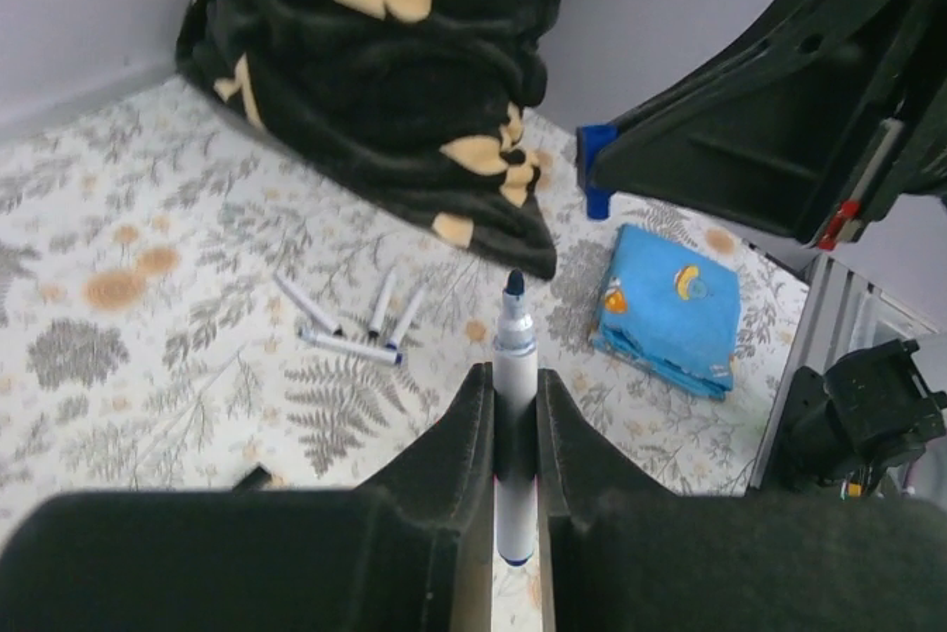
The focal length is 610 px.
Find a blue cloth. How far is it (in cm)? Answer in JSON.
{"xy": [669, 314], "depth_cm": 61.1}
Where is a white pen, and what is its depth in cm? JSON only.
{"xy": [308, 307], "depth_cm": 50.9}
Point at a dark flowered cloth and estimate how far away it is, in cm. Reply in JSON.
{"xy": [366, 54], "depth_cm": 55.1}
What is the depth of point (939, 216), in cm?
70.5
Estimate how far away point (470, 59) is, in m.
0.57
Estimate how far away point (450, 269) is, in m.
0.59
